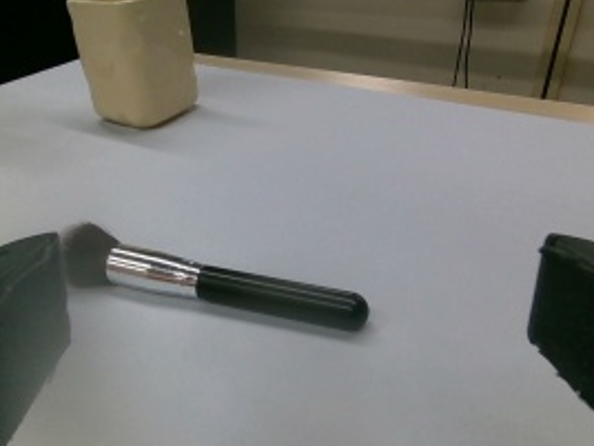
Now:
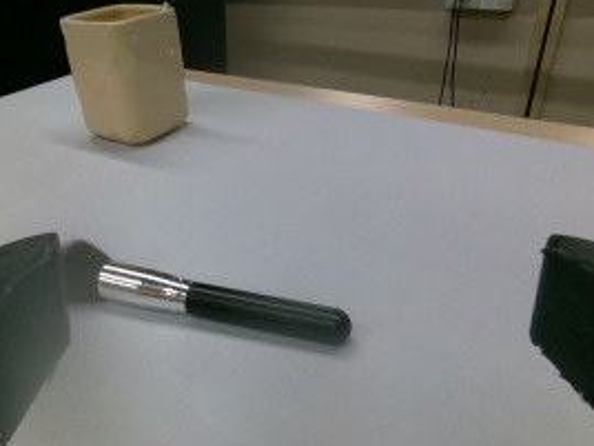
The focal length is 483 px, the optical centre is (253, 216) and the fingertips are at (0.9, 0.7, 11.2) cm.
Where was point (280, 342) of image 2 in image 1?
[294, 327]
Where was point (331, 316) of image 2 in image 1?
[348, 300]
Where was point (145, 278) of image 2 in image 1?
[155, 262]
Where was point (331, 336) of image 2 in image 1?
[347, 321]
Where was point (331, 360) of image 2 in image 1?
[347, 346]
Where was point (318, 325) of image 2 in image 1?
[334, 309]
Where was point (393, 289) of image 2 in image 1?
[410, 273]
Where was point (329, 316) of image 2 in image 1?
[345, 300]
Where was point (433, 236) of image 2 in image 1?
[449, 219]
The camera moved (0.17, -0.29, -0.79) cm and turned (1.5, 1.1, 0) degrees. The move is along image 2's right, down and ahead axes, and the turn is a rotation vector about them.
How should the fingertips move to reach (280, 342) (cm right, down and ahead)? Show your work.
In image 1: (294, 327)
Lens distortion: small
Without the rotation = (294, 327) rotated by (-1.5, -1.1, 0) degrees = (285, 340)
Disparity in x = 285 - 280 = 5 px, too small to triangulate
Depth ≈ 22.8 cm
Right of the camera = (x - centre x) · depth / focal length = (280 - 253) · 22.8 / 483 = 1.3 cm
Down from the camera = (y - centre y) · depth / focal length = (342 - 216) · 22.8 / 483 = 5.9 cm
From the fingertips = (right, down, depth) - fingertips = (1.3, 5.9, 22.8) - (0.9, 0.7, 11.2) = (0.4, 5.2, 11.6) cm
Between the fingers? no
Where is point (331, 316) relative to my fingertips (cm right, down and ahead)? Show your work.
In image 1: (348, 300)
Lens distortion: small
Without the rotation = (348, 300) rotated by (-1.5, -1.1, 0) degrees = (339, 313)
Disparity in x = 339 - 331 = 8 px, too small to triangulate
Depth ≈ 21.9 cm
Right of the camera = (x - centre x) · depth / focal length = (331 - 253) · 21.9 / 483 = 3.5 cm
Down from the camera = (y - centre y) · depth / focal length = (316 - 216) · 21.9 / 483 = 4.5 cm
From the fingertips = (right, down, depth) - fingertips = (3.5, 4.5, 21.9) - (0.9, 0.7, 11.2) = (2.6, 3.8, 10.7) cm
Between the fingers? no
